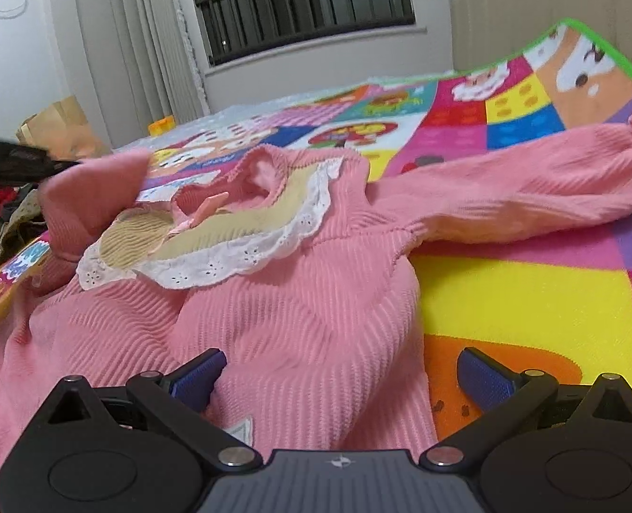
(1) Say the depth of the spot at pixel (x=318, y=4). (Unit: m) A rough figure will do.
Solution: Roughly 1.88 m from the viewpoint.
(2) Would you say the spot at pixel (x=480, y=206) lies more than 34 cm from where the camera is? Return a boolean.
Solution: false
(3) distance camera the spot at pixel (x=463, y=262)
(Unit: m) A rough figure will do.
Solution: 0.18 m, roughly.
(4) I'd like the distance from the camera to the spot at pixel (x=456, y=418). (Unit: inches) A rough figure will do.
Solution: It's about 5 in away.
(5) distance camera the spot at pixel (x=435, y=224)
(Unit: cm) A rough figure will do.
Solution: I'd estimate 18 cm.
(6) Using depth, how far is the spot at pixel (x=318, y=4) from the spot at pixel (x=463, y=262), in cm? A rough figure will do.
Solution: Best guess: 238 cm.
